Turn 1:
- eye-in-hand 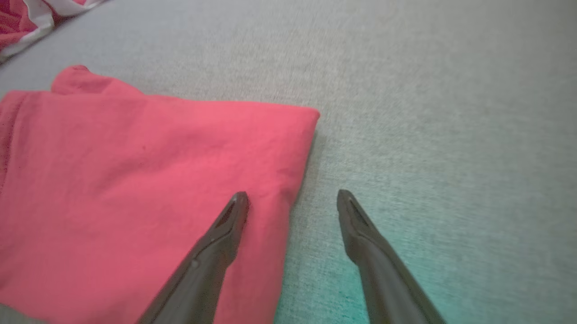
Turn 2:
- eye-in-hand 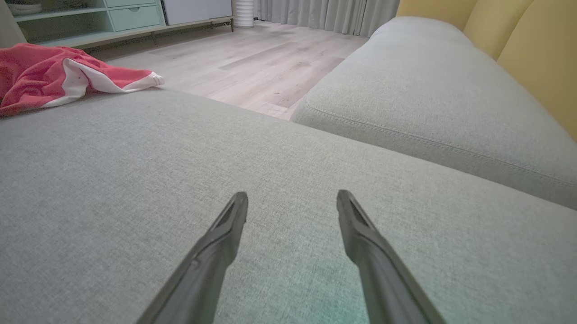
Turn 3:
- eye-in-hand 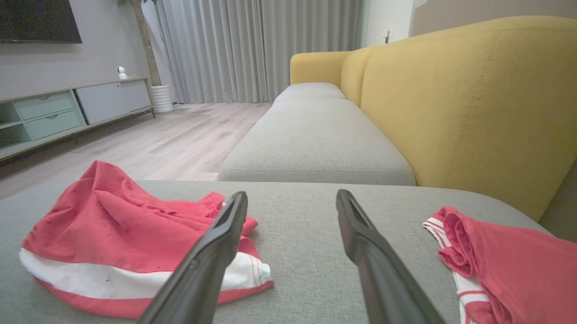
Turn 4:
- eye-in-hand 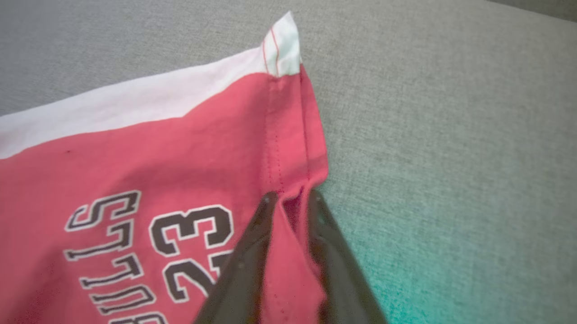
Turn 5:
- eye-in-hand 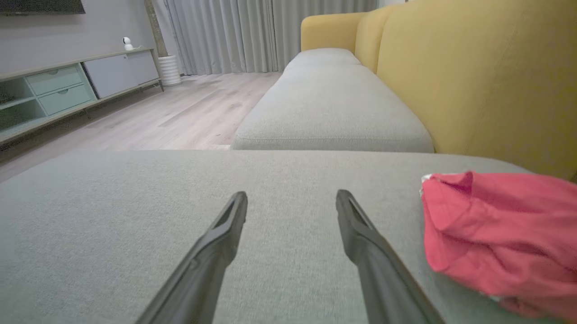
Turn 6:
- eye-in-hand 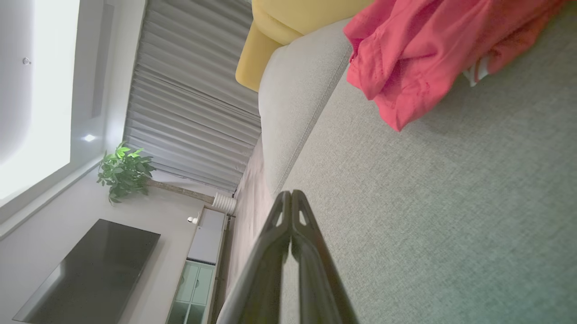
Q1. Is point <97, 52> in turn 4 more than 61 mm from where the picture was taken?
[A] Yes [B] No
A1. [A] Yes

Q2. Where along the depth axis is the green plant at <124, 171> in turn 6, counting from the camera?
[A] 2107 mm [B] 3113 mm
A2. [B] 3113 mm

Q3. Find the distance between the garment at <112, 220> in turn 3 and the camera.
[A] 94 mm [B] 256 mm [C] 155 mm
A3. [B] 256 mm

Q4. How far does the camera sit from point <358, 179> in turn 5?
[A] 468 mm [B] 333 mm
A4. [B] 333 mm

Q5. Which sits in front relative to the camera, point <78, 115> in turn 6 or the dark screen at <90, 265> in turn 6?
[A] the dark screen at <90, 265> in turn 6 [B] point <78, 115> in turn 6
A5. [A] the dark screen at <90, 265> in turn 6

